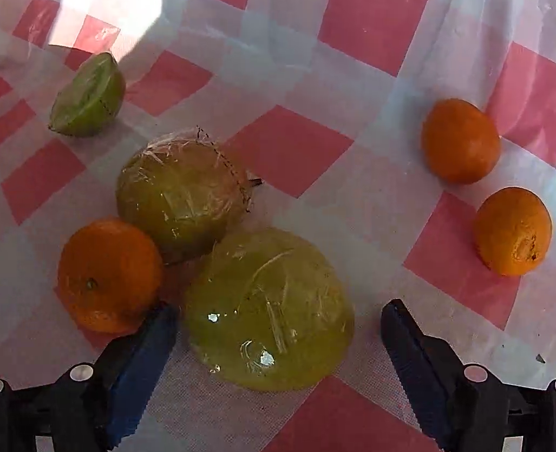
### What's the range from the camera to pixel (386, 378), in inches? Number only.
4.3

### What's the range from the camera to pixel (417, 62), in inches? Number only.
6.3

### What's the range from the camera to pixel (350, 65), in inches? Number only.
7.3

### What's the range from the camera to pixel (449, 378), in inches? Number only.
2.8

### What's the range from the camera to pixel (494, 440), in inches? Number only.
1.9

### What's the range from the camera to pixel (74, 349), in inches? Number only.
4.5

